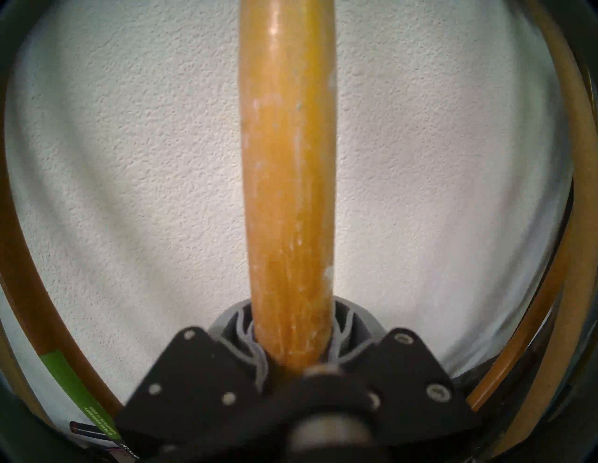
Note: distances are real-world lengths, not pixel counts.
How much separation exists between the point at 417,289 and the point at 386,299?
49 millimetres

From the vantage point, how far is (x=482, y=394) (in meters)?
0.213

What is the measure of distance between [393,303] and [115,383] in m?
0.425

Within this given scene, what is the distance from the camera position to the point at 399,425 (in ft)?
0.150

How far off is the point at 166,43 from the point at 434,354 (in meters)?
0.598

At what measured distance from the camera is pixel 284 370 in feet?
0.278

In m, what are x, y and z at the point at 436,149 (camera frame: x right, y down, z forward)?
(0.140, -0.082, 0.215)

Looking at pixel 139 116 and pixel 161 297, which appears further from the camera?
pixel 161 297

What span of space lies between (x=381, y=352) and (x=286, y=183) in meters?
0.063

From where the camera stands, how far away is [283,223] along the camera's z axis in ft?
0.228

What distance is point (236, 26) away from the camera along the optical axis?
140mm

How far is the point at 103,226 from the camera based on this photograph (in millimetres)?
180

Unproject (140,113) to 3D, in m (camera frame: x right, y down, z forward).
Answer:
(-0.118, -0.088, 0.151)

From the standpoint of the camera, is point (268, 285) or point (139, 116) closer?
point (268, 285)

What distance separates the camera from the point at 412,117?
196mm

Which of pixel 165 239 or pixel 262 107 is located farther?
pixel 165 239

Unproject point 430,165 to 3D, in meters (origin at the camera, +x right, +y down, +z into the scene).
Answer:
(0.137, -0.067, 0.222)

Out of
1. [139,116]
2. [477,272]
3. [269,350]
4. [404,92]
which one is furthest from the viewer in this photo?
[477,272]

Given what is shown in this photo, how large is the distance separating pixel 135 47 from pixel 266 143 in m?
0.166

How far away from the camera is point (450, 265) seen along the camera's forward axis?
29.8 centimetres

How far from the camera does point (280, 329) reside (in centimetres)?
8.1

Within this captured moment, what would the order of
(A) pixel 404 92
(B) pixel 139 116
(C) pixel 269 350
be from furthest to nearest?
(A) pixel 404 92
(B) pixel 139 116
(C) pixel 269 350

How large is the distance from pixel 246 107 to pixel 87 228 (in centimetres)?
21.0
